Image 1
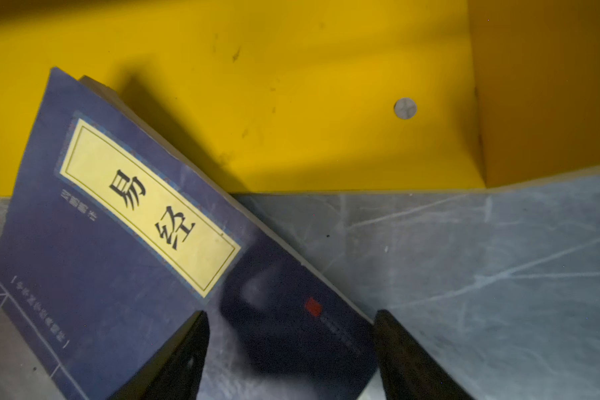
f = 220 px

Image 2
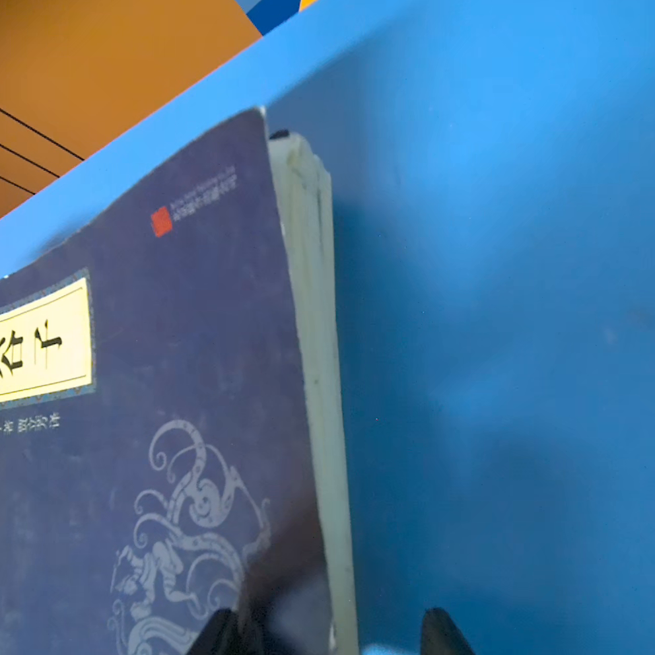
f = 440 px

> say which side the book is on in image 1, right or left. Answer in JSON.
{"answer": "left"}
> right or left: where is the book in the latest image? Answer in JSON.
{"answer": "left"}
